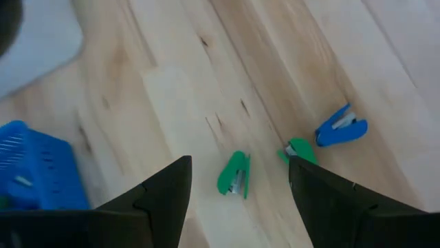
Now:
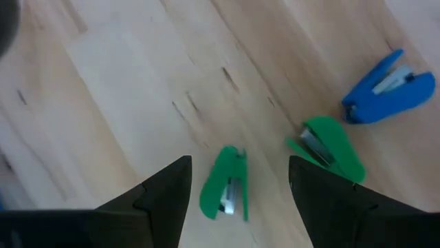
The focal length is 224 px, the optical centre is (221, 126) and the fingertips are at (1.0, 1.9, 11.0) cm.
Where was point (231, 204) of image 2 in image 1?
[236, 187]
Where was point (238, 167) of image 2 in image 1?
[244, 164]
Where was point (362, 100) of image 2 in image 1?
[325, 131]
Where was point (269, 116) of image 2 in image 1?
[267, 134]
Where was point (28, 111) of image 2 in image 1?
[108, 112]
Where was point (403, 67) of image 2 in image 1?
[351, 115]
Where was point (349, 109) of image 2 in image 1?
[317, 136]
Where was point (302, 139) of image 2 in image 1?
[286, 151]
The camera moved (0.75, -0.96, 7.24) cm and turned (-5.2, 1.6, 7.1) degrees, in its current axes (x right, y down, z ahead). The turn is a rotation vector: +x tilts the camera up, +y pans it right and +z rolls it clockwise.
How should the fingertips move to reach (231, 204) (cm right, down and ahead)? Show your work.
Same point in image 1: (236, 187)
Lens distortion: small
Corrected for the turn = (236, 187) rotated by (5.2, -1.6, -7.1) degrees = (236, 164)
Shift in y = 164 - 204 = -40 px
Pixels from centre = 164 - 126 = 38 px
Depth = (focal length * move down - pixels from centre * move ahead) / shift = (224 * (-0.96) - 38 * 7.24) / (-40) = (-215.04 - 275.12) / (-40) = -490.16 / (-40) = 12.3 cm
Right of the camera = (x - centre x) * depth / focal length = (231 - 221) * 12.3 / 224 = 0.5 cm
Down from the camera = (y - centre y) * depth / focal length = (204 - 126) * 12.3 / 224 = 4.3 cm
Offset = (right, down, depth) - fingertips = (0.5, 4.3, 12.3) - (1.0, 1.9, 11.0) = (-0.5, 2.4, 1.3) cm
Between the fingers? no
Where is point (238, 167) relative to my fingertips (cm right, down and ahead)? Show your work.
Same point in image 1: (244, 164)
Lens distortion: small
Corrected for the turn = (244, 164) rotated by (5.2, -1.6, -7.1) degrees = (241, 141)
Shift in y = 141 - 167 = -26 px
Pixels from centre = 141 - 126 = 15 px
Depth = (focal length * move down - pixels from centre * move ahead) / shift = (224 * (-0.96) - 15 * 7.24) / (-26) = (-215.04 - 108.6) / (-26) = -323.64 / (-26) = 12.4 cm
Right of the camera = (x - centre x) * depth / focal length = (238 - 221) * 12.4 / 224 = 0.9 cm
Down from the camera = (y - centre y) * depth / focal length = (167 - 126) * 12.4 / 224 = 2.3 cm
Offset = (right, down, depth) - fingertips = (0.9, 2.3, 12.4) - (1.0, 1.9, 11.0) = (-0.1, 0.4, 1.4) cm
Between the fingers? maybe
